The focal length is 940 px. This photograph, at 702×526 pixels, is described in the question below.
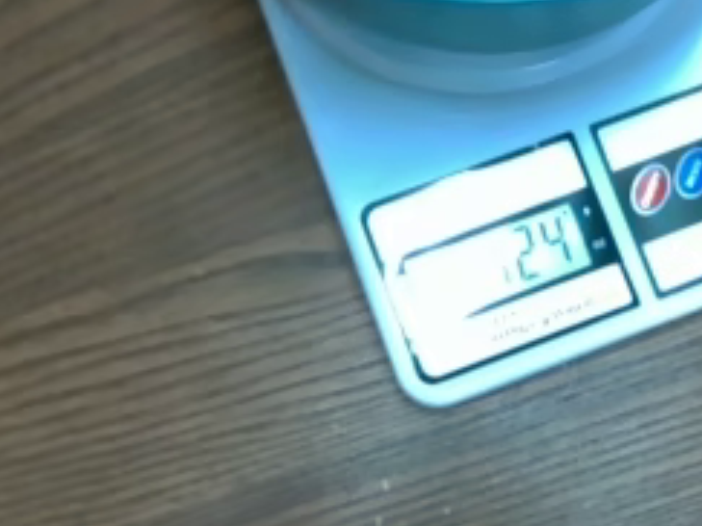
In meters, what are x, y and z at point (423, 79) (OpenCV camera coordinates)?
(0.022, -0.053, 0.272)

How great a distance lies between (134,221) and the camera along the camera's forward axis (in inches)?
12.20

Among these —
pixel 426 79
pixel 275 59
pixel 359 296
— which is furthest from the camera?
pixel 275 59

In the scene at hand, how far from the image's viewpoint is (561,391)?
27.8 cm

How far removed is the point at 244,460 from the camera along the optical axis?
28.6cm

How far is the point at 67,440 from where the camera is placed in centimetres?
29.5

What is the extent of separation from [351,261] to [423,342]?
0.04 meters

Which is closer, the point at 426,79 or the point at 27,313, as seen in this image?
the point at 426,79

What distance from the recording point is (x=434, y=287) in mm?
273

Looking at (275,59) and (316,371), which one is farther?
(275,59)

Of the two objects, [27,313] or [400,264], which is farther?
[27,313]

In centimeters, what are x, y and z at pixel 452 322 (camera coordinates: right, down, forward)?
(3.0, 1.7, 27.1)

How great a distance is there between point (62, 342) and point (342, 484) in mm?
97

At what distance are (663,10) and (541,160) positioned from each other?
0.06 metres

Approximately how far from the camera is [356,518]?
0.911 ft

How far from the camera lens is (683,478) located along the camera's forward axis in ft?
0.88

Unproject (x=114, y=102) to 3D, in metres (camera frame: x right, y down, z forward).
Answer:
(-0.075, -0.052, 0.321)

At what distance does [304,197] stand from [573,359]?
0.324ft

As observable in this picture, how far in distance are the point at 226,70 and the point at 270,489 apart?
0.14 meters

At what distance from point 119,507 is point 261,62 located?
5.77 inches

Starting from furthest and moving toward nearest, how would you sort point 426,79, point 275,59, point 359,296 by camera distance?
point 275,59 → point 359,296 → point 426,79

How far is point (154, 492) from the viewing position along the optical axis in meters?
0.29

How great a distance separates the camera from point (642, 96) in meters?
0.28
